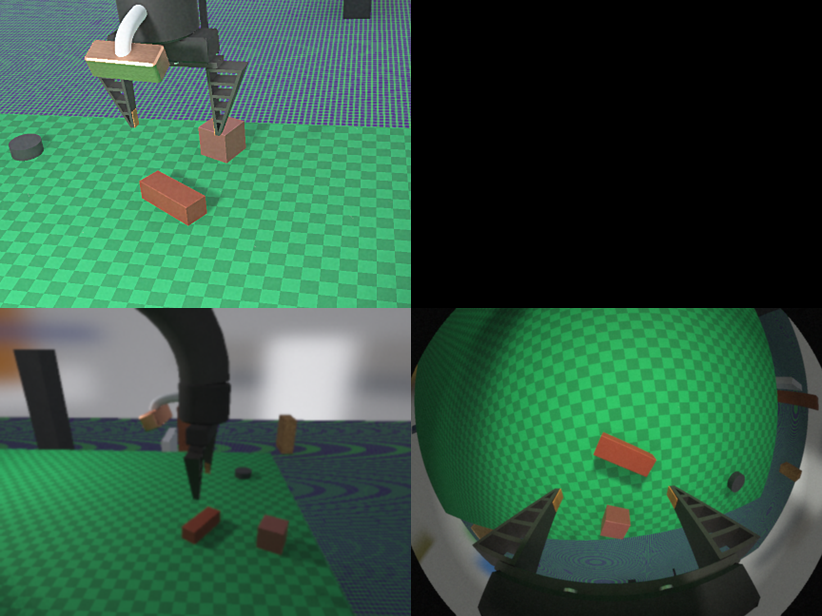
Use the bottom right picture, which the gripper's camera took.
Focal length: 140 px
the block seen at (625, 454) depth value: 0.176 meters
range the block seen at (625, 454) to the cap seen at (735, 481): 0.234 meters
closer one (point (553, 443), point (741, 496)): point (553, 443)
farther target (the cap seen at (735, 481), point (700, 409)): the cap seen at (735, 481)
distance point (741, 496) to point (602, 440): 0.357 meters
